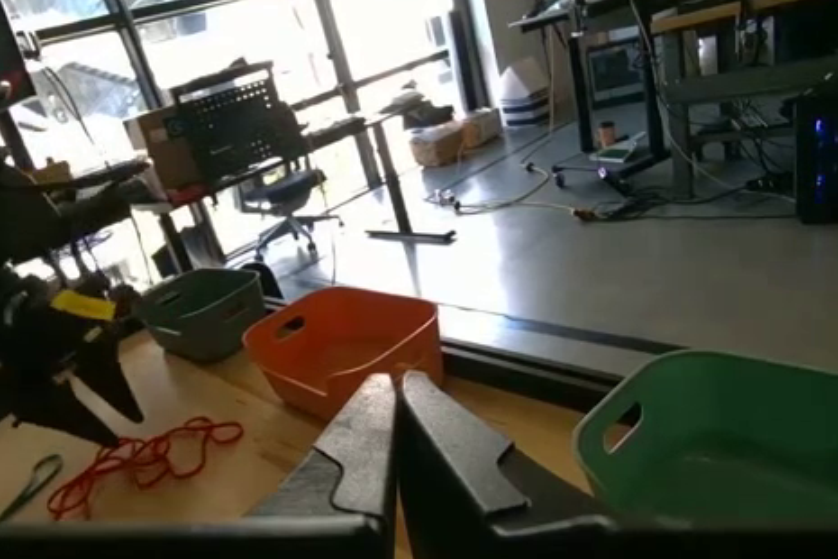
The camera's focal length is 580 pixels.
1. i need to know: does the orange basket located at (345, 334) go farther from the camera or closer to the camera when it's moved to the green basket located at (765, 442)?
Closer
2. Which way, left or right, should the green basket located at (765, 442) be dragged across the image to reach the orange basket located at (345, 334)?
Left
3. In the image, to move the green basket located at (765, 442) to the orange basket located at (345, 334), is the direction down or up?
Up
